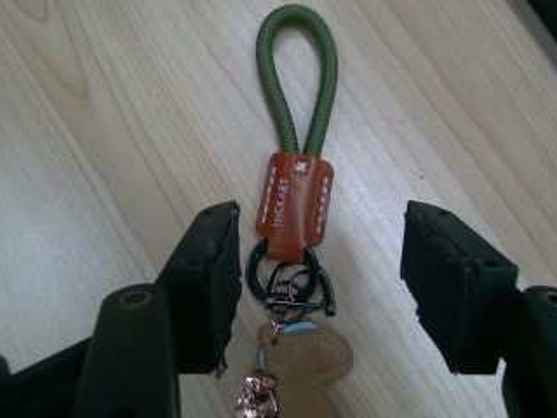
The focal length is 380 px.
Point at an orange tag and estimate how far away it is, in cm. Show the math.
Pixel: (296, 192)
Endpoints: (284, 260), (302, 155)
Apparent size = sqrt((302 - 284)^2 + (260 - 155)^2) = 107 px
True size ≈ 3.9 cm
Depth = focal length * true size / apparent size = 380 * 3.9 / 107 = 13.9 cm
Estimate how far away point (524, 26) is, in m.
0.161
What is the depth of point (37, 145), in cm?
15.3
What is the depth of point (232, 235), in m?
0.087
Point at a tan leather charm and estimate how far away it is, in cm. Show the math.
Pixel: (307, 361)
Endpoints: (263, 370), (348, 370)
Apparent size = 348 - 263 = 85 px
True size ≈ 3.1 cm
Depth = focal length * true size / apparent size = 380 * 3.1 / 85 = 13.9 cm
